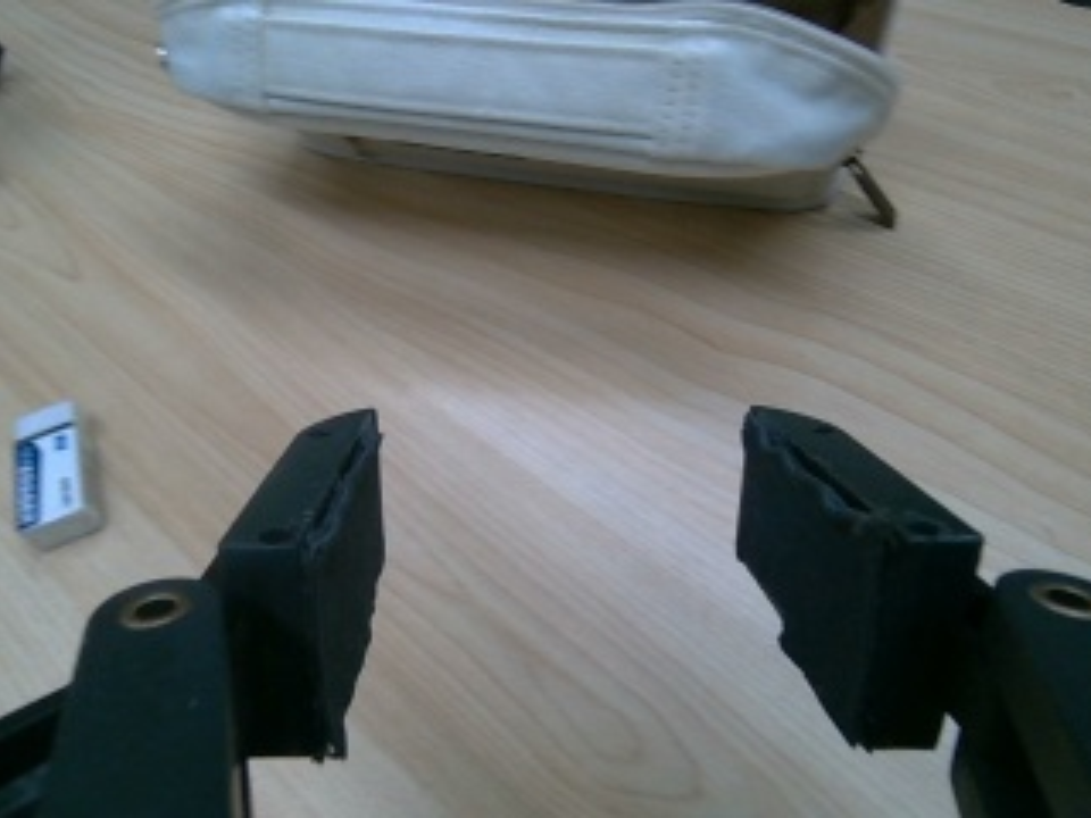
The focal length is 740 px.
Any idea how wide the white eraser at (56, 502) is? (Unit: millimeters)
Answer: About 20 mm.
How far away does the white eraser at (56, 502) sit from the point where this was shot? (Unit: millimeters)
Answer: About 197 mm.
